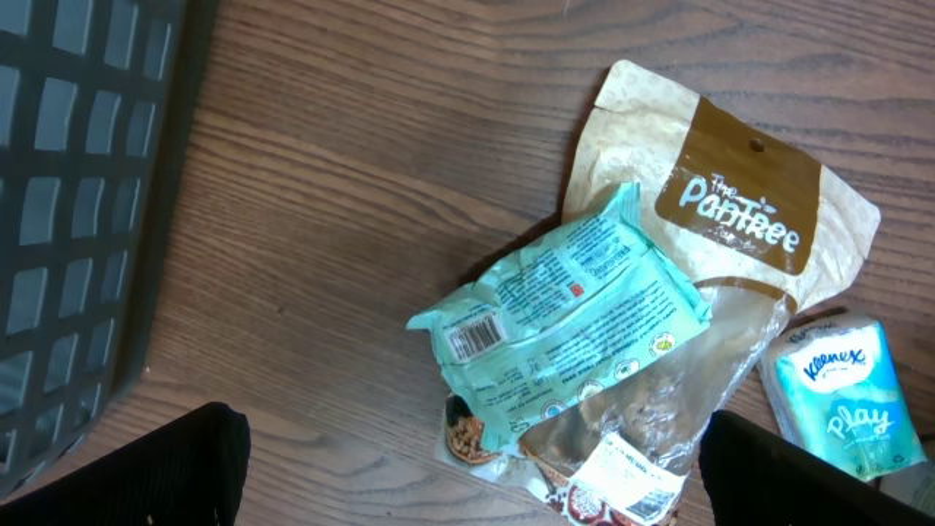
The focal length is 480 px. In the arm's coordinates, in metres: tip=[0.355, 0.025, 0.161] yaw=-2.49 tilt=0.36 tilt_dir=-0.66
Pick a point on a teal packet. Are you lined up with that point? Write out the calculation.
Teal packet: at (582, 306)
Where the gripper would land: (493, 304)
Offset right in the picture ≈ 0.040 m
Offset up in the picture ≈ 0.002 m
Picture right, in the arm's axes = (cos(yaw), sin(yaw)) = (cos(-2.49), sin(-2.49)) = (-0.795, -0.606)
Picture up, in the arm's axes = (-sin(yaw), cos(yaw)) = (0.606, -0.795)
Move = offset right · picture right + offset up · picture up = 0.040 · (-0.795, -0.606) + 0.002 · (0.606, -0.795) = (-0.031, -0.026) m
New position = tip + move = (0.355, 0.025) + (-0.031, -0.026) = (0.324, -0.001) m
Distance to move = √((-0.031)² + (-0.026)²) = 0.040 m
Lined up (within 0.02 m)? 0.040 ≥ 0.02, so no
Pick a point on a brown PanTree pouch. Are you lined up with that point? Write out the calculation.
Brown PanTree pouch: at (754, 218)
Where the gripper would land: (493, 304)
Offset right in the picture ≈ 0.113 m
Offset up in the picture ≈ 0.043 m
Picture right, in the arm's axes = (cos(yaw), sin(yaw)) = (cos(-2.49), sin(-2.49)) = (-0.795, -0.606)
Picture up, in the arm's axes = (-sin(yaw), cos(yaw)) = (0.606, -0.795)
Move = offset right · picture right + offset up · picture up = 0.113 · (-0.795, -0.606) + 0.043 · (0.606, -0.795) = (-0.064, -0.103) m
New position = tip + move = (0.355, 0.025) + (-0.064, -0.103) = (0.291, -0.078) m
Distance to move = √((-0.064)² + (-0.103)²) = 0.121 m
Lined up (within 0.02 m)? 0.121 ≥ 0.02, so no
